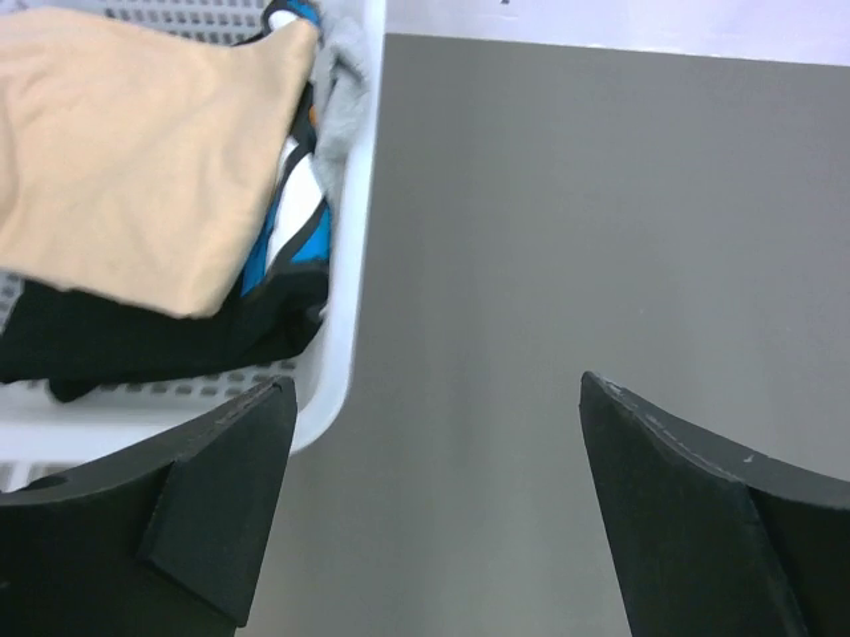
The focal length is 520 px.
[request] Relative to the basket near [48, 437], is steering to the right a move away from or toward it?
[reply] away from
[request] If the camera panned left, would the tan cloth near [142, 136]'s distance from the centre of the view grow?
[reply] no
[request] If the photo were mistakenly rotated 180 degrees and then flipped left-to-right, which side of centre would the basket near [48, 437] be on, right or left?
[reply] left
